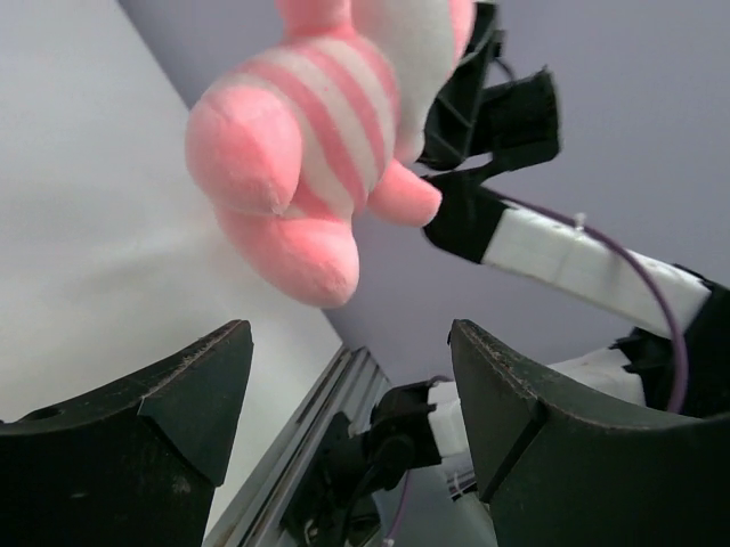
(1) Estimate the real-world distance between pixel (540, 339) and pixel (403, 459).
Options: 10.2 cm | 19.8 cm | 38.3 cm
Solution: 38.3 cm
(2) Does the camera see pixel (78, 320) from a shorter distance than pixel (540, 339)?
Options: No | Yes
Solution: Yes
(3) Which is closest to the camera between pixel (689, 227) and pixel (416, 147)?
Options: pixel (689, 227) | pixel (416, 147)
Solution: pixel (416, 147)
